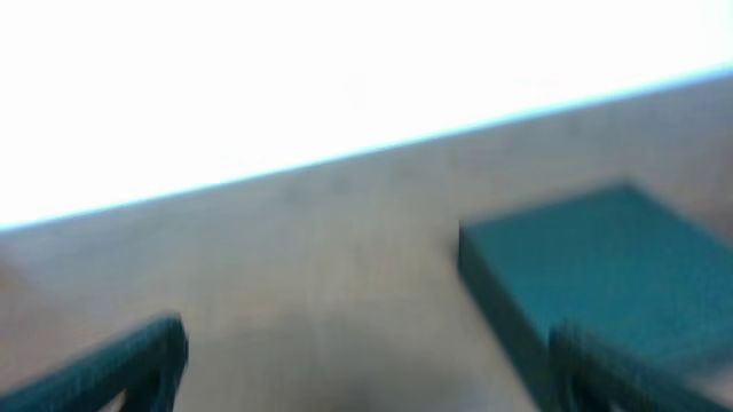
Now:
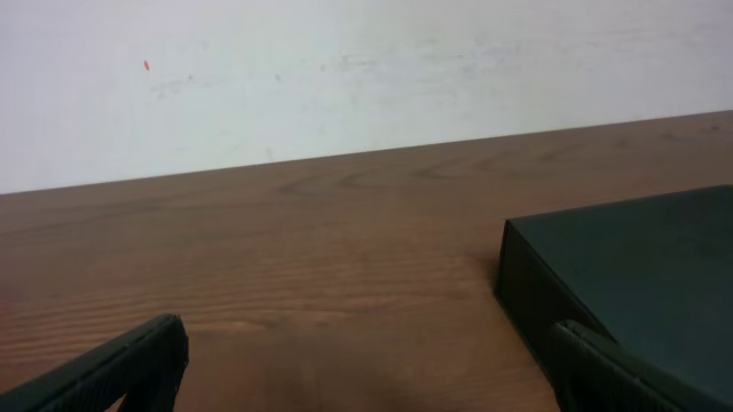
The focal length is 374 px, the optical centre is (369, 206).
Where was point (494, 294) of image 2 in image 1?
[455, 271]
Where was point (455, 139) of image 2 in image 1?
[425, 132]
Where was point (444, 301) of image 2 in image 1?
[418, 280]
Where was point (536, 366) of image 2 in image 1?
[483, 322]
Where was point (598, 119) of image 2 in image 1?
[550, 102]
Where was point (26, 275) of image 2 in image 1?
[88, 290]
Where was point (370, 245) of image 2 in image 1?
[359, 239]
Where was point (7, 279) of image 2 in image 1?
[74, 295]
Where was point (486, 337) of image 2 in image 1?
[449, 304]
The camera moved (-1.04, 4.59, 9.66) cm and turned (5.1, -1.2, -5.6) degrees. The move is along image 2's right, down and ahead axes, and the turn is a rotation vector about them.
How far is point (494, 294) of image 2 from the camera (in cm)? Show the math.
In image 1: (455, 271)
Lens distortion: small
With the camera's turn undone = (455, 271) rotated by (-5.1, 1.2, 5.6) degrees = (457, 315)
Parallax in x = 457 - 494 = -37 px
Pixels from centre = 457 - 369 = 88 px
Depth = (focal length × move right - pixels from centre × move ahead) / parallax = (374 × (-1.04) - 88 × 9.66) / (-37) = (-388.96 - 850.08) / (-37) = -1239.04 / (-37) = 33.5 cm
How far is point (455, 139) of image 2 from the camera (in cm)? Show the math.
In image 1: (425, 132)
Lens distortion: small
With the camera's turn undone = (425, 132) rotated by (-5.1, 1.2, 5.6) degrees = (438, 172)
Parallax in y = 172 - 139 = 33 px
Pixels from centre = 172 - 206 = -34 px
Depth = (focal length × move down - pixels from centre × move ahead) / parallax = (374 × 4.59 - (-34) × 9.66) / 33 = (1716.66 - (-328.44)) / 33 = 2045.1 / 33 = 62.0 cm
